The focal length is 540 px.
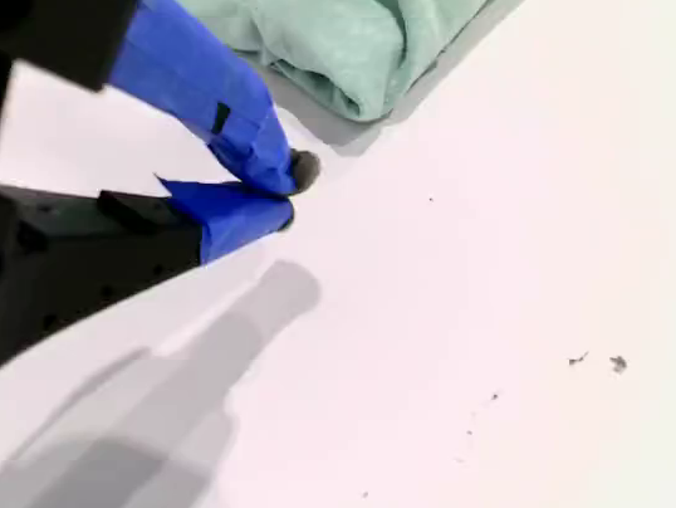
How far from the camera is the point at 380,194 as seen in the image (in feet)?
0.484

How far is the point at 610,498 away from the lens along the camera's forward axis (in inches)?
3.95

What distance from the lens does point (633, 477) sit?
0.101 metres

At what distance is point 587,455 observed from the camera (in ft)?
0.345

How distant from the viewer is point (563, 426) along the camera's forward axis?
4.31 inches

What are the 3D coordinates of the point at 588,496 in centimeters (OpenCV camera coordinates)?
(4.5, 4.8, 10.2)

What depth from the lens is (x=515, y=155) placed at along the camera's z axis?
142 millimetres

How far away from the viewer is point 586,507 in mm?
101

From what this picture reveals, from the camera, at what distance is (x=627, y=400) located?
10.9cm

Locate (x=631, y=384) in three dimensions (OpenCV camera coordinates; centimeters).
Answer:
(5.8, 2.8, 11.1)

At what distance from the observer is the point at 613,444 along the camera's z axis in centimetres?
10.5
